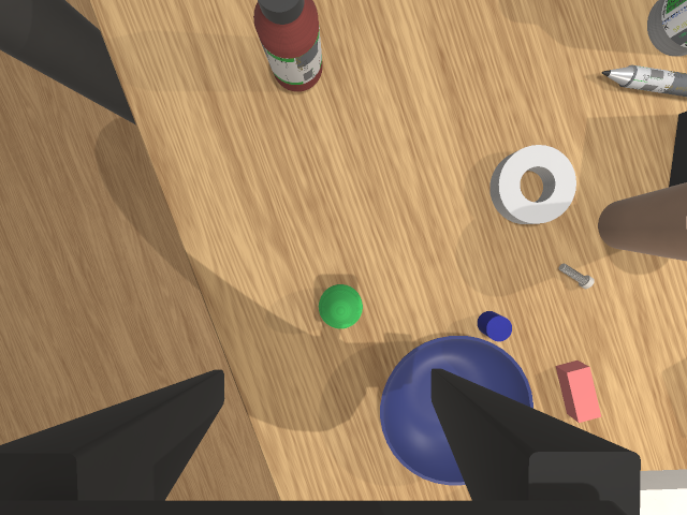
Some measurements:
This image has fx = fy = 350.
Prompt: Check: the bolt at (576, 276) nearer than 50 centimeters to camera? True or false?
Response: true

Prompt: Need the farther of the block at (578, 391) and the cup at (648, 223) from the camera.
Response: It would be the block.

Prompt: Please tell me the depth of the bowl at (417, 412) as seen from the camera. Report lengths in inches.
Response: 13.5 inches, roughly.

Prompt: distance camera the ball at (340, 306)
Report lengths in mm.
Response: 299 millimeters, roughly.

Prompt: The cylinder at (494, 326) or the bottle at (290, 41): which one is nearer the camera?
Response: The bottle is in front.

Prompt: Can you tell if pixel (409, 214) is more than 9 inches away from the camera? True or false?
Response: true

